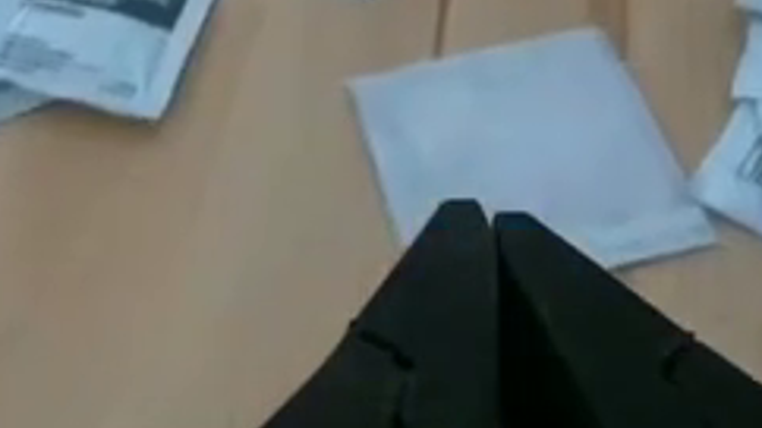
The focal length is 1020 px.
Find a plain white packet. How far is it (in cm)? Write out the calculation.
Pixel: (514, 127)
Opposite edges: (385, 197), (661, 132)
Size in the image = sqrt((661 - 385)^2 + (197 - 132)^2) = 284 px
Actual size: about 6.4 cm
Depth = focal length * actual size / size in the image = 1020 * 6.4 / 284 = 23.0 cm
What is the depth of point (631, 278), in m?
0.205
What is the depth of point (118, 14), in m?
0.233
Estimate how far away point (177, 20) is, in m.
0.237
